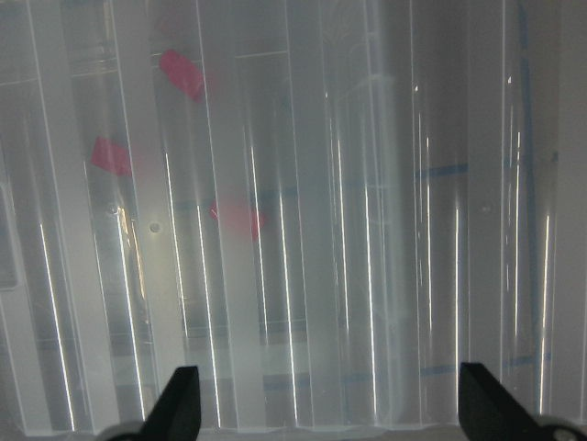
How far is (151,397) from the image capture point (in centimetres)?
32.1

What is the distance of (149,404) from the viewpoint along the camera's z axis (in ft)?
1.06

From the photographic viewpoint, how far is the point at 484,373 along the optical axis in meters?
0.14

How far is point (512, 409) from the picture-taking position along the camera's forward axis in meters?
0.11

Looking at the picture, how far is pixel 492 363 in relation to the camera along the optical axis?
12.99 inches

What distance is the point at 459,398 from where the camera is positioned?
147 millimetres

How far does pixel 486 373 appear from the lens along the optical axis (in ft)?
0.44

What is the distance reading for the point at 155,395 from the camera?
32.0cm
